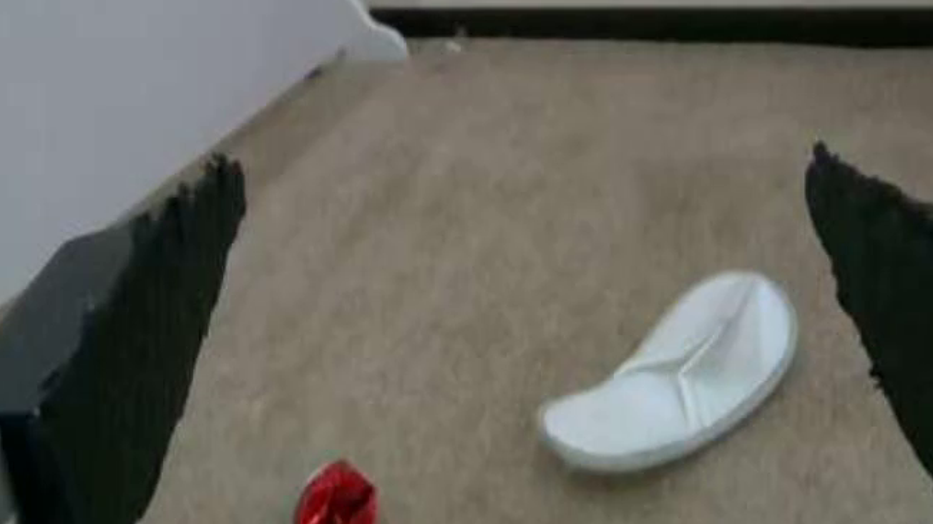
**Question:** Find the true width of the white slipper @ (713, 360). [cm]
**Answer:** 9.5cm

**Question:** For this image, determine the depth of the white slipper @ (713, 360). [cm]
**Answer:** 57.2cm

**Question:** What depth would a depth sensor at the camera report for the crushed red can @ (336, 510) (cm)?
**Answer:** 48.3cm

